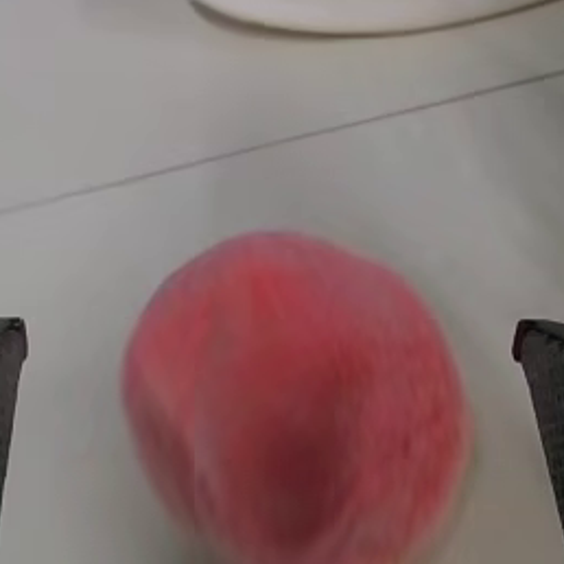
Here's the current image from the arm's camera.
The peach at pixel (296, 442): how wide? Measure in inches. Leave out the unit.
2.5

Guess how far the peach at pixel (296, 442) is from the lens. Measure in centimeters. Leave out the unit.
13.5

